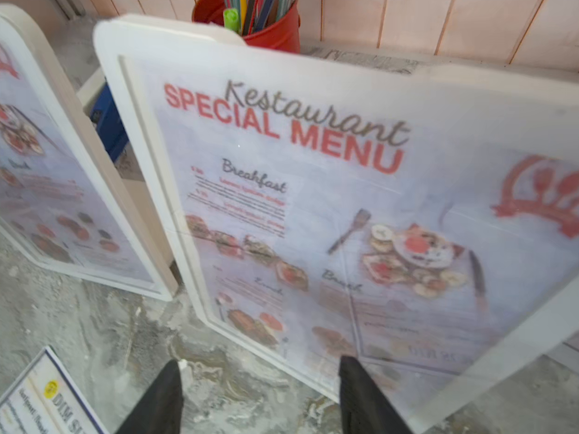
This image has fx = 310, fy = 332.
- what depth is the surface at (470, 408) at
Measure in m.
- 0.225m.
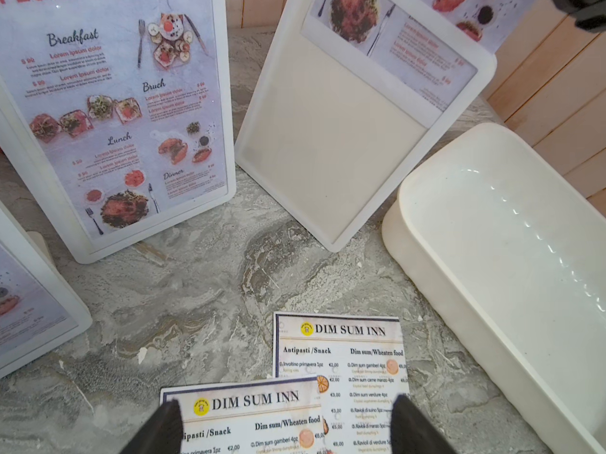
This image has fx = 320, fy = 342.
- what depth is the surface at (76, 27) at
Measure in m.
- 0.183m.
